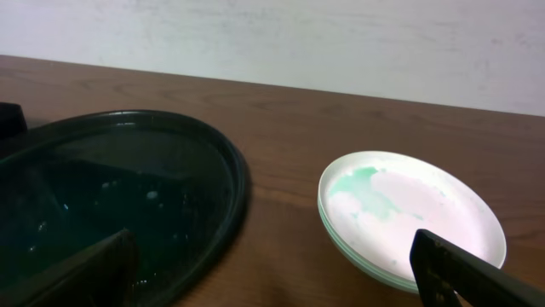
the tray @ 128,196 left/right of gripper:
left
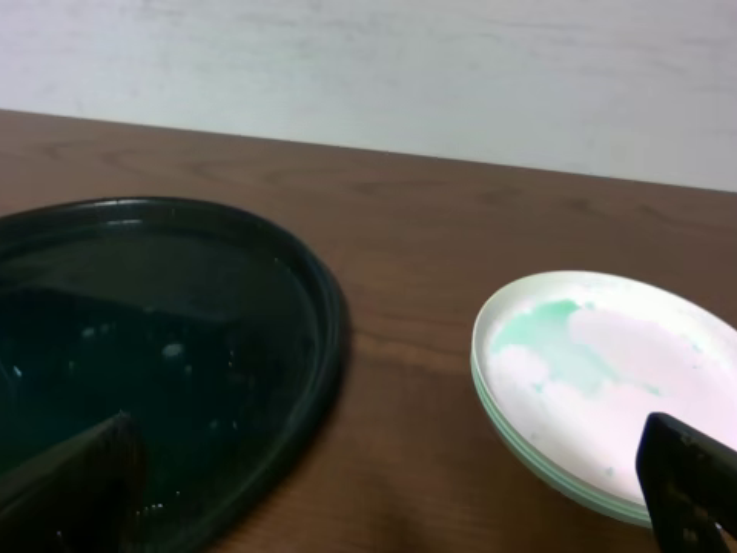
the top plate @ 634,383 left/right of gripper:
right
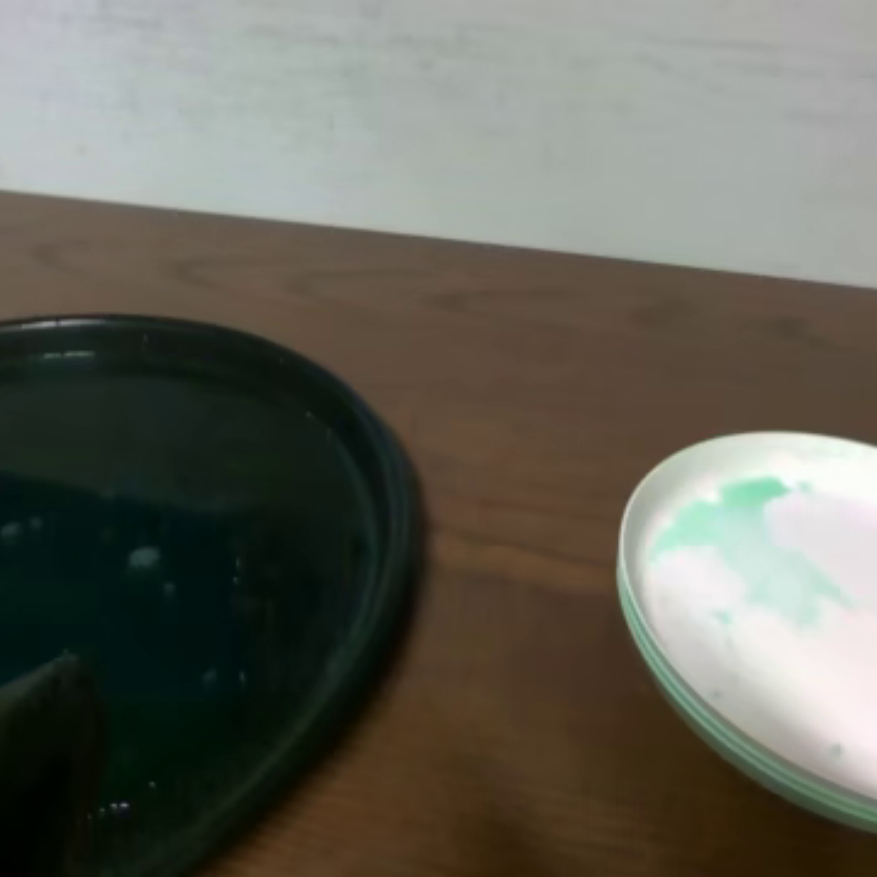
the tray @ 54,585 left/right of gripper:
left
